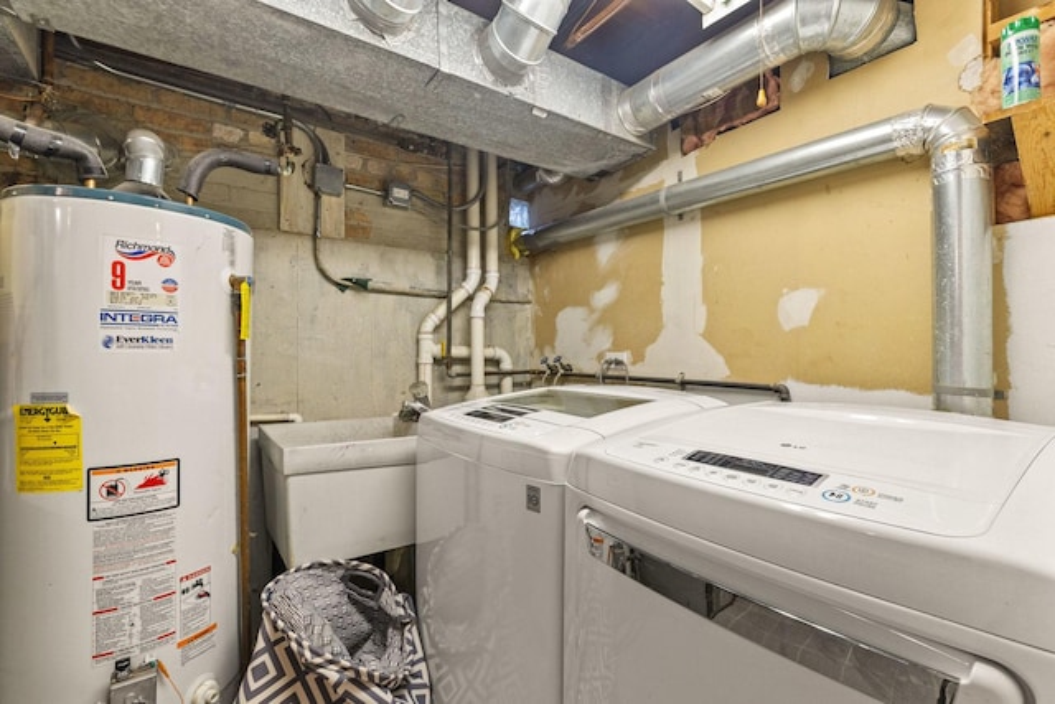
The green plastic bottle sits 4 ft from the camera.
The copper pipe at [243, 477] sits 5 ft from the camera.
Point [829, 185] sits 5 ft from the camera.
